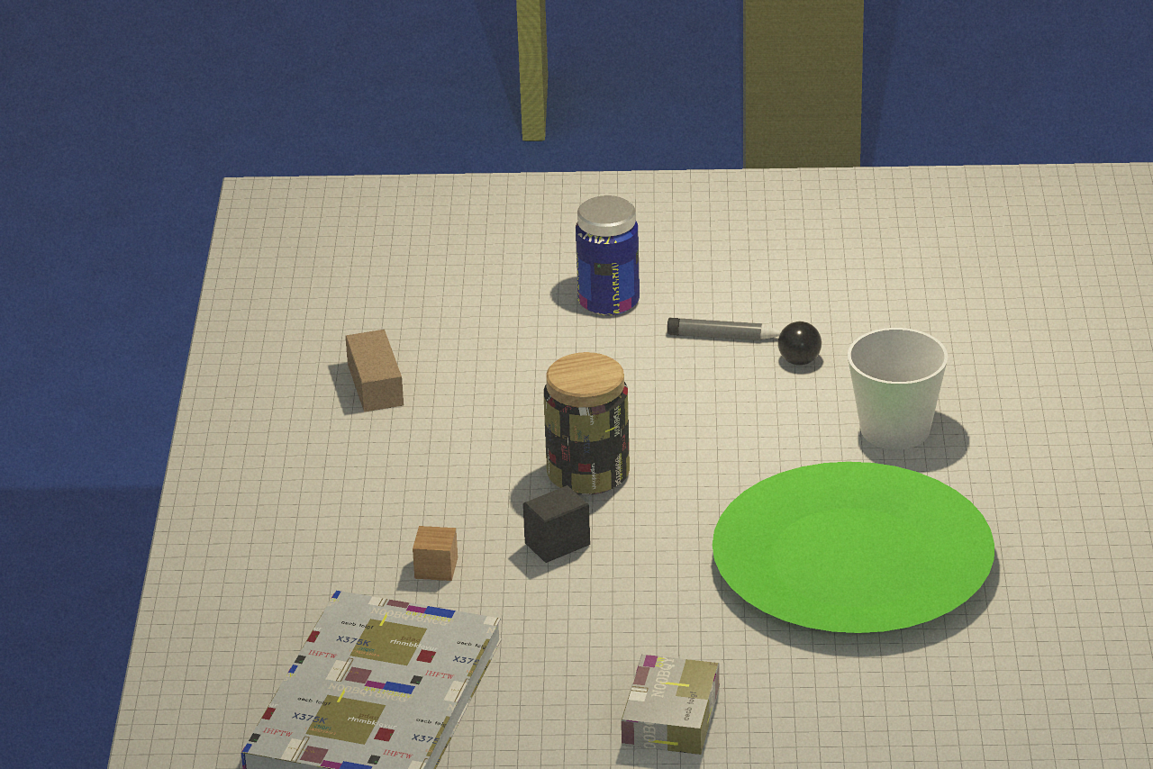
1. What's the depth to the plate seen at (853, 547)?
2.98 m
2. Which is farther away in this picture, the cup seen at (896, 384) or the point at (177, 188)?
the point at (177, 188)
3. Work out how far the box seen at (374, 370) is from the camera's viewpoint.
3.18 m
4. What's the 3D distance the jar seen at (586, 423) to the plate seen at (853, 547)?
0.26 m
